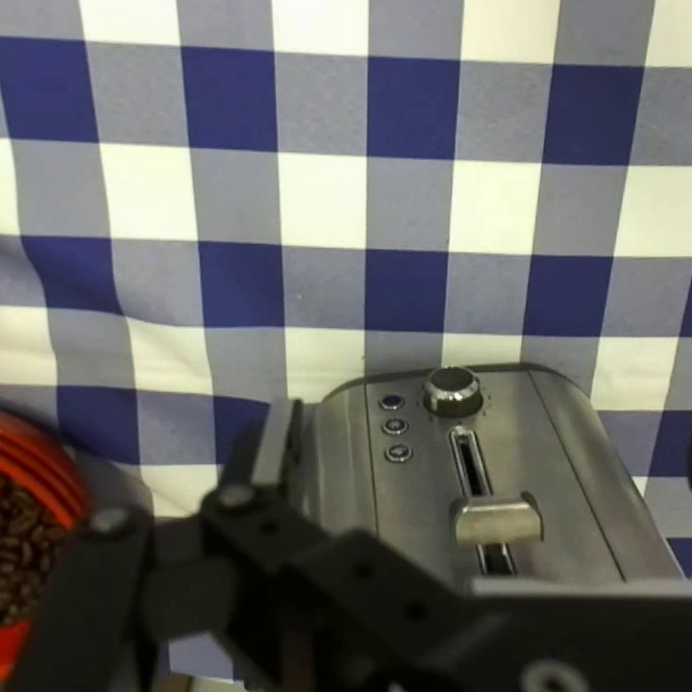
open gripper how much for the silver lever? roughly 0.6 inches
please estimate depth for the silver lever roughly 9.7 inches
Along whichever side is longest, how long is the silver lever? roughly 1.2 inches
